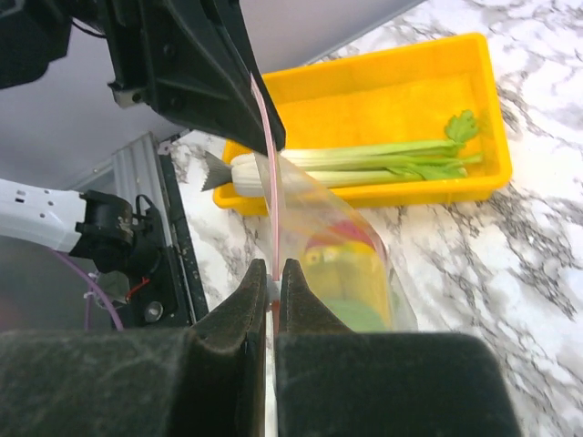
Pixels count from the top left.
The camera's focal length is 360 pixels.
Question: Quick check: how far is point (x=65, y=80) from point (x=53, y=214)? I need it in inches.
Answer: Around 12.0 in

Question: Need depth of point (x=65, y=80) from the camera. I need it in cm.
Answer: Around 58.8 cm

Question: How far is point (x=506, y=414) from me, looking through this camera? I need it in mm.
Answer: Around 29 mm

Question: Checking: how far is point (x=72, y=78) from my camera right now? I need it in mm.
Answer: Around 589 mm

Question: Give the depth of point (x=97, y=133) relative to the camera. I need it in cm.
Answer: Around 68.3 cm

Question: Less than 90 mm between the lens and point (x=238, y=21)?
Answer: No

